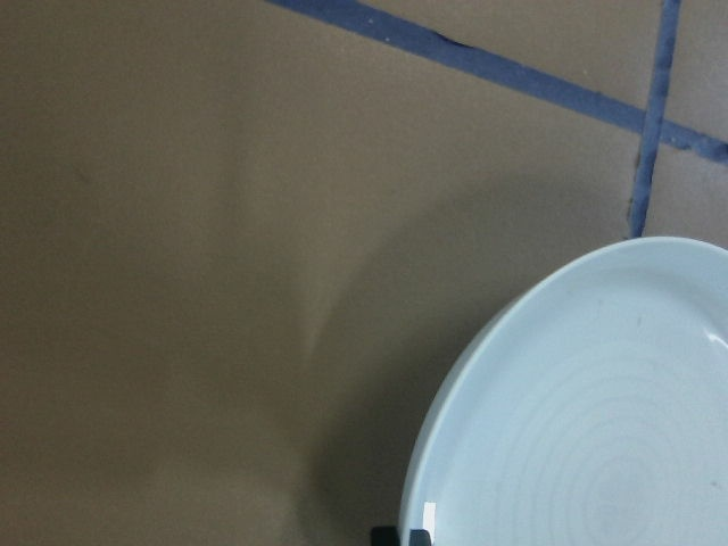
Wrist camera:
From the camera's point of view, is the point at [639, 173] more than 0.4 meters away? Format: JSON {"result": false}
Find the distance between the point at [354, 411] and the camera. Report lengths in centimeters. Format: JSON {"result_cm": 17.6}
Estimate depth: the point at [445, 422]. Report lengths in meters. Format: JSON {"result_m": 0.165}
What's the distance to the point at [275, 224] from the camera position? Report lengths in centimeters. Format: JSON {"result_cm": 16.2}
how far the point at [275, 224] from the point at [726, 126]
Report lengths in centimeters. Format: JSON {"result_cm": 20.4}
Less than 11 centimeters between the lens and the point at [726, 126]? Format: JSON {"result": false}
